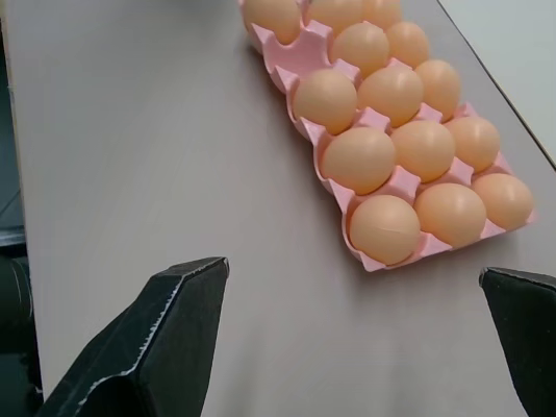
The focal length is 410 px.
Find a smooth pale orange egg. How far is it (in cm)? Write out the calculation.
Position in the image: (424, 143)
Opposite edges: (415, 121), (435, 179)
Size in the image = √((435 - 415)² + (179 - 121)²) = 61 px
True size ≈ 3.8 cm
Distance from the camera = focal length × true size / size in the image = 410 × 3.8 / 61 = 25.5 cm
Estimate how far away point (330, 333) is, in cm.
21.4
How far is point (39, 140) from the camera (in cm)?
22.4
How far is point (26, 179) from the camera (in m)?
0.211
